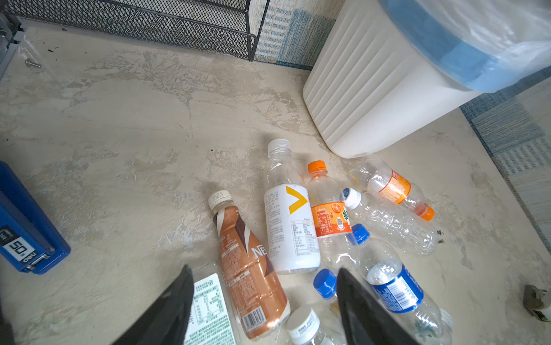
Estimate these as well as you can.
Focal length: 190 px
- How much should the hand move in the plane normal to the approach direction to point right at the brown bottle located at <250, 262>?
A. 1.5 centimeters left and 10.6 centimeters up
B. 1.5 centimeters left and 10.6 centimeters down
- B. 1.5 centimeters left and 10.6 centimeters down
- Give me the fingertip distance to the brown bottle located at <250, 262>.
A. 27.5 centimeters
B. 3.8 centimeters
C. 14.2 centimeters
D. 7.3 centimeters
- C. 14.2 centimeters
